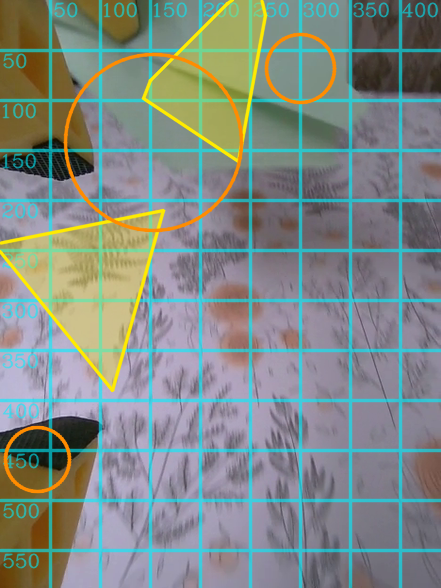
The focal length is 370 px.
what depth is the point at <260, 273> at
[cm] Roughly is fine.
About 31 centimeters.
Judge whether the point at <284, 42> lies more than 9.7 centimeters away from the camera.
yes
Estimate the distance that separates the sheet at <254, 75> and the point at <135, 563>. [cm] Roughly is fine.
It's about 25 centimeters.
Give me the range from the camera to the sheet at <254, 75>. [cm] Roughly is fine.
It's roughly 20 centimeters from the lens.
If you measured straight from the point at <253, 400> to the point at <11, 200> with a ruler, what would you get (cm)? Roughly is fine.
Looks like 33 centimeters.
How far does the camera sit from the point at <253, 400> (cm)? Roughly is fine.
Roughly 23 centimeters from the viewpoint.
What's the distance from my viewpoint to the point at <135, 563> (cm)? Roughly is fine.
About 17 centimeters.
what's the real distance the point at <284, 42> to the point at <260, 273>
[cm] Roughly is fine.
16 centimeters or so.
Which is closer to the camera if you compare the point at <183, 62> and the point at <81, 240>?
I'd say the point at <183, 62>.
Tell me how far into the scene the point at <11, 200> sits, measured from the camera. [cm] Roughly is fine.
Roughly 38 centimeters.
